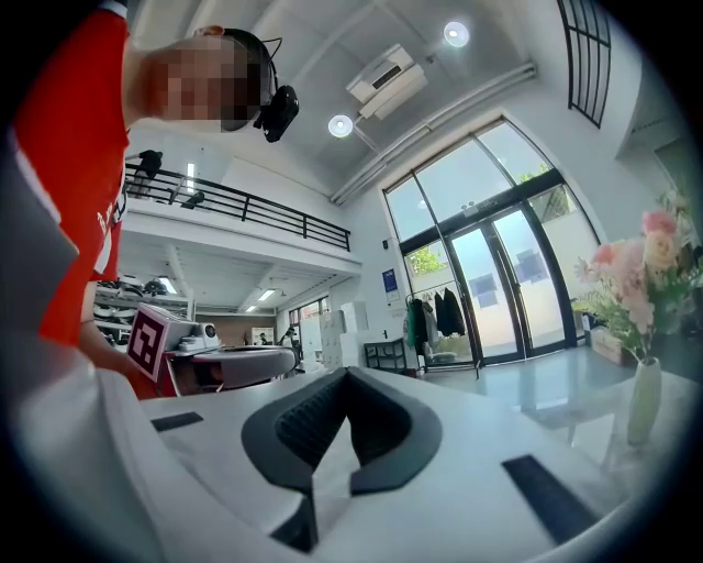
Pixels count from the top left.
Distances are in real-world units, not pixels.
Can you measure pixel <457, 312> to pixel <299, 269>?
Answer:
3.35 metres
Is pixel <299, 269> farther from the camera than pixel <483, 242>, or is it the other way around?
Answer:
pixel <299, 269>
How far off is pixel <494, 240> from whoever took this picture?
Answer:
2.31 metres
Find the depth of pixel <488, 357>.
Answer:
2.14 metres
Report the depth value at pixel <211, 265>.
Answer:
2.86 metres
